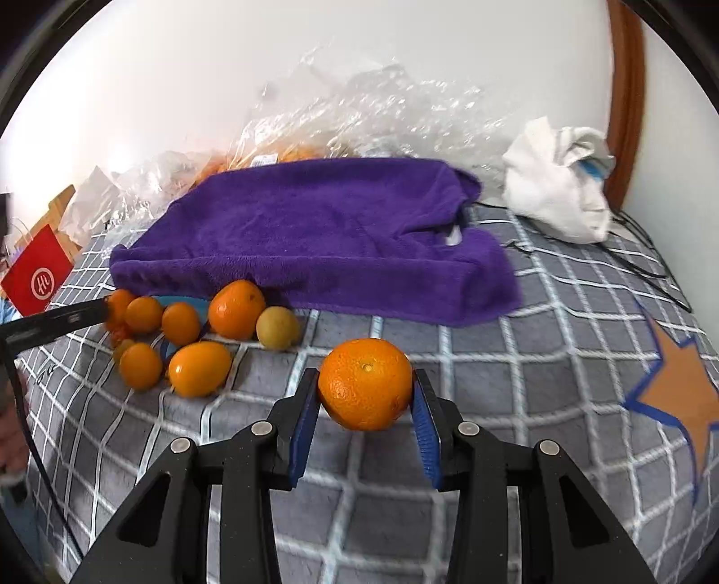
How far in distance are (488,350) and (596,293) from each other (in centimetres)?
13.0

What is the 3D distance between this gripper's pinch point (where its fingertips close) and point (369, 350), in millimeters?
26

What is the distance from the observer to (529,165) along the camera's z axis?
23.1cm

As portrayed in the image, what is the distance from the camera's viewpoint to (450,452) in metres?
0.068

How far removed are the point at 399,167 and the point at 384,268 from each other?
0.194 meters

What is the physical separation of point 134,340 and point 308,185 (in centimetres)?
26.4

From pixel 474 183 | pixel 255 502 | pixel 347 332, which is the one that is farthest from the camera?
pixel 474 183

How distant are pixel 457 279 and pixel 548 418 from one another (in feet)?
0.316

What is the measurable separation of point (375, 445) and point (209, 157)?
500 millimetres

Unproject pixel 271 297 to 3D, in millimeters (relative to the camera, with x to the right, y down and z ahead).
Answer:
(-66, -6, 188)

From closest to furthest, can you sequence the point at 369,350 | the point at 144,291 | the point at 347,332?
the point at 369,350 → the point at 347,332 → the point at 144,291

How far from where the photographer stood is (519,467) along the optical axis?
6.1cm

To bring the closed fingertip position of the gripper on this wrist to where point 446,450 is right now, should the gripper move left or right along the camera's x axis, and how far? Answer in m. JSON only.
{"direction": "right", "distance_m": 0.022}

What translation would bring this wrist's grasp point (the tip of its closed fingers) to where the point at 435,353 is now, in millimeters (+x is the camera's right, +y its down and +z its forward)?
(40, -9, 27)

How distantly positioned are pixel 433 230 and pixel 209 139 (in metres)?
0.508

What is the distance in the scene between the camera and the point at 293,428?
7.6cm

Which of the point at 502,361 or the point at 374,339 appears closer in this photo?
the point at 374,339

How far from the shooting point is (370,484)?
0.108 metres

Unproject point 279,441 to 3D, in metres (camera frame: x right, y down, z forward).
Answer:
(-0.025, 0.040, 0.072)

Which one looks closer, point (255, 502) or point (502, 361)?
point (255, 502)

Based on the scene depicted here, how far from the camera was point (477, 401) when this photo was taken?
132 millimetres

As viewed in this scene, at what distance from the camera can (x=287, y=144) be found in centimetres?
38.4

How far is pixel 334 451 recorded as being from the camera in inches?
4.71

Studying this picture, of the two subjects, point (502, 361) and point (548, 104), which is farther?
point (548, 104)

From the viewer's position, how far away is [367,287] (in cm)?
17.1

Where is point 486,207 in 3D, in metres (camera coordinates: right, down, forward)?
(0.135, -0.108, 0.272)

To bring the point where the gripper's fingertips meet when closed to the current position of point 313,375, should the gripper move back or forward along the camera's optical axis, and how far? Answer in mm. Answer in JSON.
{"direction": "back", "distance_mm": 18}
